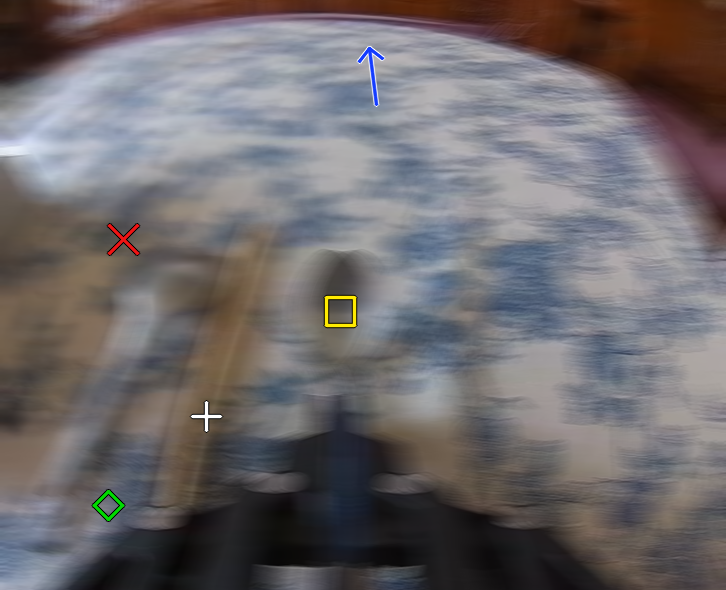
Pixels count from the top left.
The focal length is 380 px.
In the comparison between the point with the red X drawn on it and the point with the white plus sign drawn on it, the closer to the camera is the point with the white plus sign drawn on it.
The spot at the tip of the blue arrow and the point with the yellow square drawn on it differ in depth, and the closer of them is the point with the yellow square drawn on it.
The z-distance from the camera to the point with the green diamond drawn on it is 10.2 cm.
